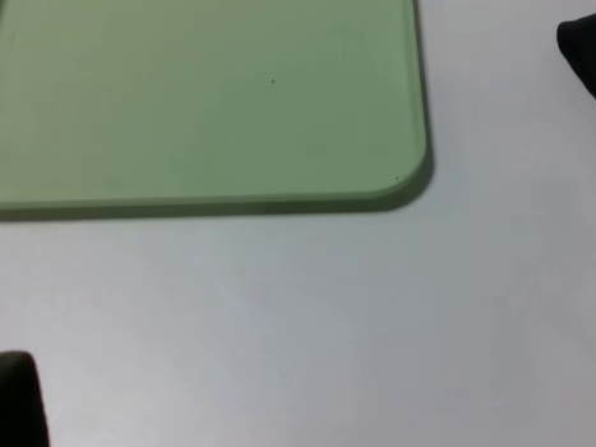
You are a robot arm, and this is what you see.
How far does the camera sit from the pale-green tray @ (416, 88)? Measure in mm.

Approximately 437mm.

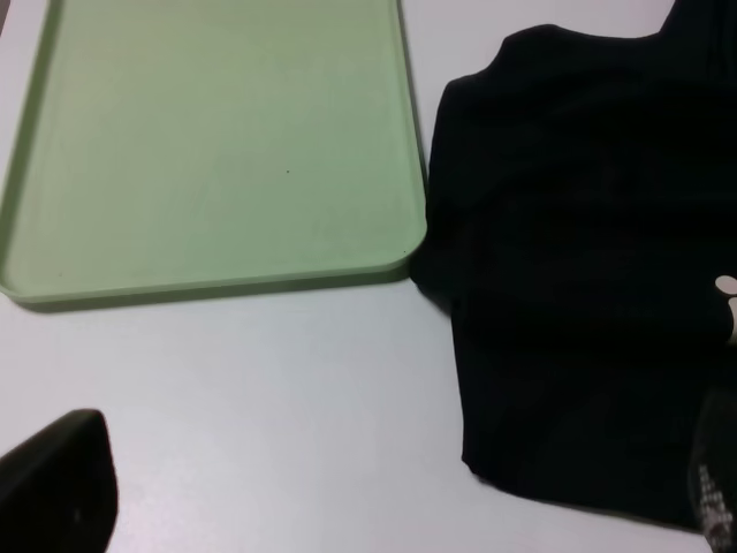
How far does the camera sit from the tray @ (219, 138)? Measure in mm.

Approximately 472mm.

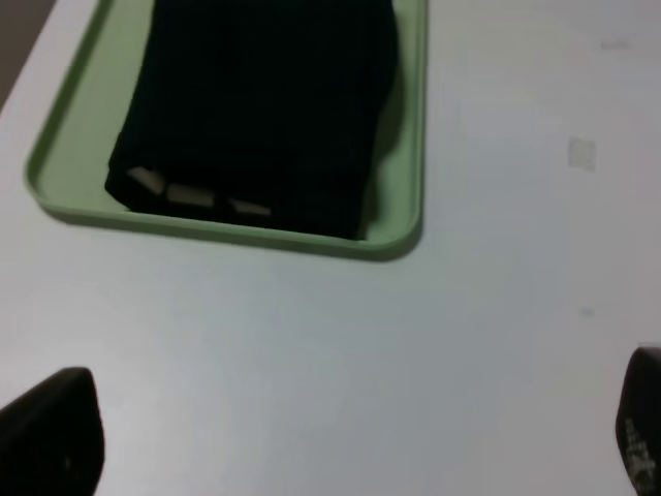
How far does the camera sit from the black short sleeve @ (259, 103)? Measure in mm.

Approximately 410mm.

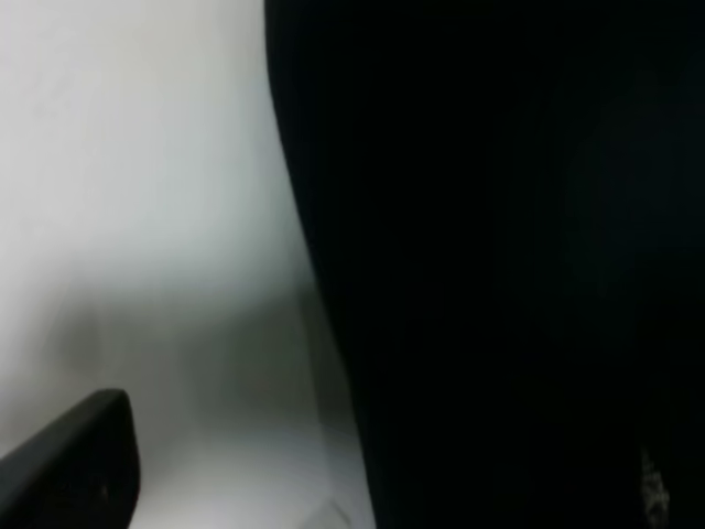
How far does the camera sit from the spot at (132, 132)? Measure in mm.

Approximately 127mm.

